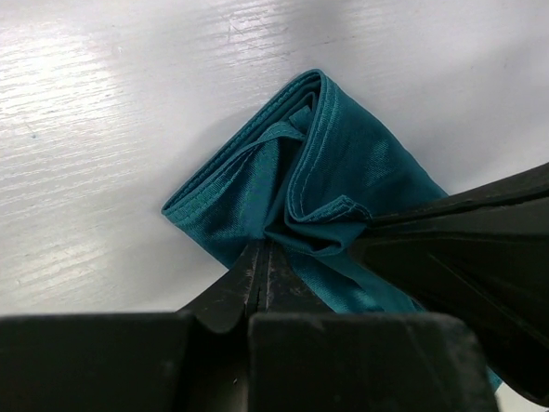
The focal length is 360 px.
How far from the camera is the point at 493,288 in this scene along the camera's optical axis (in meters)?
0.10

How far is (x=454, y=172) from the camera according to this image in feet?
0.61

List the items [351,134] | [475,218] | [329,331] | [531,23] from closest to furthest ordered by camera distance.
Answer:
[329,331]
[475,218]
[351,134]
[531,23]

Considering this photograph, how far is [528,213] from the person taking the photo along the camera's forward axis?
93mm

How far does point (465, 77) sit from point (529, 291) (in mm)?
115

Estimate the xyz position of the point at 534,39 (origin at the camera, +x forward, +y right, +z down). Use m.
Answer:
(0.175, 0.128, -0.082)

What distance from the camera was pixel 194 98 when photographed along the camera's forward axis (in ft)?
0.46

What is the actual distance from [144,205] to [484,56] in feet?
0.56

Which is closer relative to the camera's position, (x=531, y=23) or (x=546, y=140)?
(x=531, y=23)

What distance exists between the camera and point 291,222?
140 mm

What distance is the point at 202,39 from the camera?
134 mm

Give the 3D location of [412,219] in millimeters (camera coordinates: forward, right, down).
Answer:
(125, 48, 4)

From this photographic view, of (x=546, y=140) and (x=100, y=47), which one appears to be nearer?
(x=100, y=47)

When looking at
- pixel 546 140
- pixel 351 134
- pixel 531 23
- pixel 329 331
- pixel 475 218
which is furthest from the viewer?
pixel 546 140

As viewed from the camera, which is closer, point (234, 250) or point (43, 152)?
point (43, 152)

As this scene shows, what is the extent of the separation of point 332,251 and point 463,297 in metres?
0.05

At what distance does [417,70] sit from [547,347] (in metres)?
0.12

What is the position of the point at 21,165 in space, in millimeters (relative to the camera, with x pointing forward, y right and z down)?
(130, -90, -15)

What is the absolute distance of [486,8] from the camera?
6.39 inches

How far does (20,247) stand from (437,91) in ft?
0.62

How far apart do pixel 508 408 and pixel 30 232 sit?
341 millimetres

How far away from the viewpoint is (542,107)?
190 mm

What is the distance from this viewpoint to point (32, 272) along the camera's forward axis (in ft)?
0.47
